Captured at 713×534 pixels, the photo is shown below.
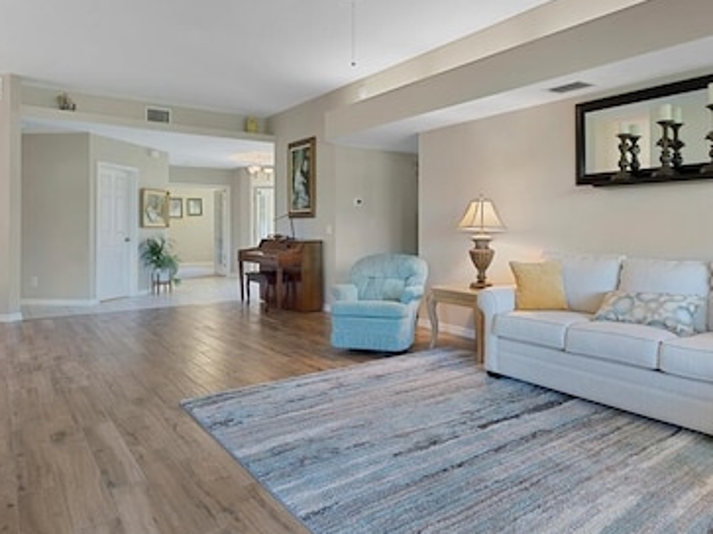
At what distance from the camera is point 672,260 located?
333 centimetres

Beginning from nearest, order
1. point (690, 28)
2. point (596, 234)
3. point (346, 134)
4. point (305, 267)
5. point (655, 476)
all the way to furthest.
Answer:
point (655, 476), point (690, 28), point (596, 234), point (346, 134), point (305, 267)

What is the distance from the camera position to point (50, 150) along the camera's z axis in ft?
24.9

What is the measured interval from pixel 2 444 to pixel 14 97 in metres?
4.96

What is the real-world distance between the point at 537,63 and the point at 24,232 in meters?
7.36

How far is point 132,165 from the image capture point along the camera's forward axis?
28.0 ft

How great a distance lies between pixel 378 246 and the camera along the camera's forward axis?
22.5ft

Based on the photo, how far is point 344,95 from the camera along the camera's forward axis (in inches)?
252

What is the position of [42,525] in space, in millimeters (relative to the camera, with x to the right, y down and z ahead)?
(-1179, 980, 2141)

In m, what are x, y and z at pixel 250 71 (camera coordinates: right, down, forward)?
(-1.16, -2.25, 5.76)

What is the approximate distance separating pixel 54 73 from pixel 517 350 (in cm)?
605

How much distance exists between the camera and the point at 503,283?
471cm

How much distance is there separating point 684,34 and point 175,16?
3895 millimetres

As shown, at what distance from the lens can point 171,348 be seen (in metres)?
4.95

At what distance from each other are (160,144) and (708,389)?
27.1 feet

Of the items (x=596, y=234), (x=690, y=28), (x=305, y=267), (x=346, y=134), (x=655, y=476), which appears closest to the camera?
(x=655, y=476)

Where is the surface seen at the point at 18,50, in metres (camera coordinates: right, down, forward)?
(-3.33, -2.20, 5.34)

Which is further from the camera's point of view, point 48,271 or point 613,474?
point 48,271

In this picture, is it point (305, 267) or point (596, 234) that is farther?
point (305, 267)

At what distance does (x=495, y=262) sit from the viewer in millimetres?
4840

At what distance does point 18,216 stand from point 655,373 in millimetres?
6988

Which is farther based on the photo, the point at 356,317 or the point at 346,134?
the point at 346,134

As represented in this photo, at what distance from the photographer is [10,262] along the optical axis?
647cm
